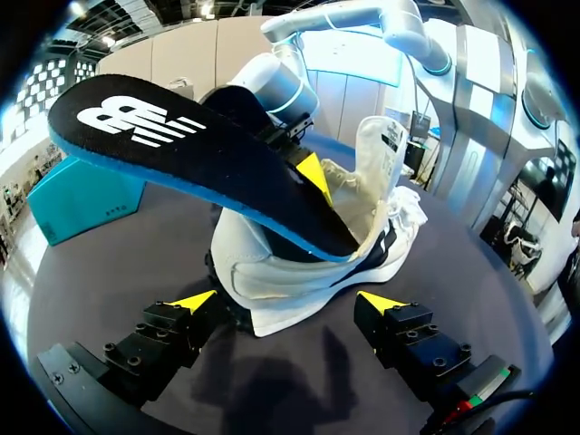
**From the camera's point of view, is pixel 261,134 or pixel 178,314 farther away?**
Pixel 261,134 is deeper.

**Depth to pixel 364,274, please.**
It's roughly 18.2 cm from the lens.

**Is pixel 140,219 farther from the camera than pixel 308,328, or is it the other way around?**
Pixel 140,219 is the farther one.

**If you measured straight from pixel 140,219 to pixel 308,328 with a ruler, what would you get?**
Looks like 31.3 cm.

**i need the depth for pixel 367,362**
That's 13.1 cm.

**How far does the camera sit from pixel 423,298?**
18.1 cm.

